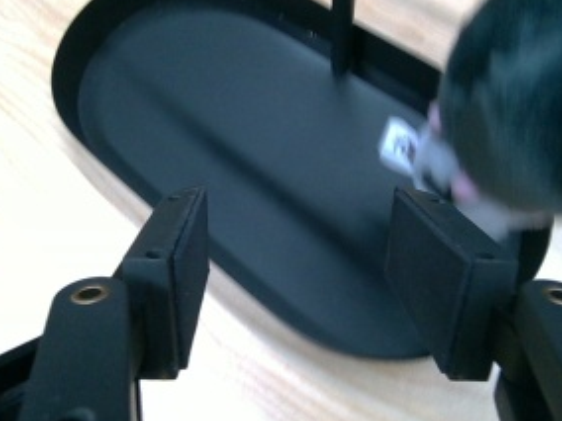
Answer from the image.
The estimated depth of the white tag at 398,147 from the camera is 24.4 centimeters.
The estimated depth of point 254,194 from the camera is 24.2 centimeters.
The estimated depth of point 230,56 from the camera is 27.7 centimeters.
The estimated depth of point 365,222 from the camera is 23.1 centimeters.
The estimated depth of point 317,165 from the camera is 24.5 centimeters.
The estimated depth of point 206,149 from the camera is 25.5 centimeters.
